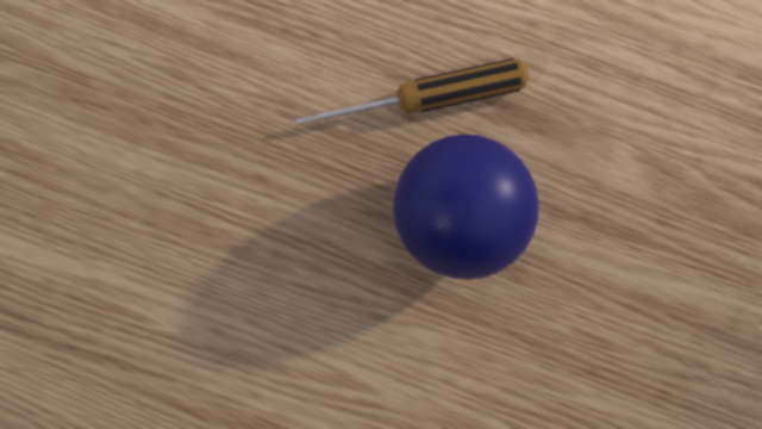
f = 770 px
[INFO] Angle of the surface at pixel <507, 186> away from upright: 60°
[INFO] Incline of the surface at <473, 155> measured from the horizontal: 38°
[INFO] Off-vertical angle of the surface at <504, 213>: 66°
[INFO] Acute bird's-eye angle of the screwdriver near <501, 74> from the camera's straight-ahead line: 77°
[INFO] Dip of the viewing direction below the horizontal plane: 87°
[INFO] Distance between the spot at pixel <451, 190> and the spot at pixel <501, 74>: 8 cm
